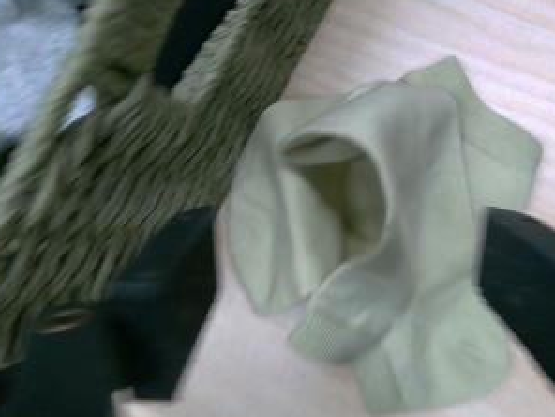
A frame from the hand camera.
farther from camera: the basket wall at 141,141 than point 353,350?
nope
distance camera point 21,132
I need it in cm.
20.6 cm
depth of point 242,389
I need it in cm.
20.0 cm
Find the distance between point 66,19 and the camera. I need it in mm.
210 mm
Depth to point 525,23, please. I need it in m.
0.178 m
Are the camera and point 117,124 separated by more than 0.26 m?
nope
